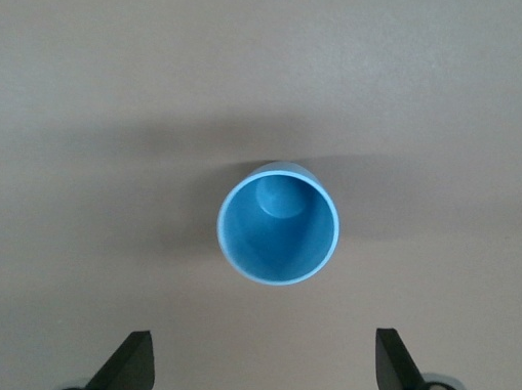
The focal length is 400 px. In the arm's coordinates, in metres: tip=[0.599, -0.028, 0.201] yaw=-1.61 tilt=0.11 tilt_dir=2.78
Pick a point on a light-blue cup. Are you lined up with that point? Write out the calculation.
Light-blue cup: at (278, 220)
Spot straight below the gripper: (284, 211)
Gap right in the image ~ -0.006 m
Gap up in the image ~ -0.007 m
Image right, in the arm's axes = (cos(yaw), sin(yaw)) = (cos(-1.61), sin(-1.61)) = (-0.039, -0.999)
Image up, in the arm's axes = (-sin(yaw), cos(yaw)) = (0.999, -0.039)
Move = gap right * image right + gap up * image up = -0.006 * (-0.039, -0.999) + (-0.007) * (0.999, -0.039) = (-0.007, 0.006) m
New position = tip + move = (0.599, -0.028) + (-0.007, 0.006) = (0.592, -0.022) m
Length of the move = sqrt((-0.007)**2 + 0.006**2) = 0.009 m
Lined up (within 0.02 m)? 0.009 < 0.02, so yes
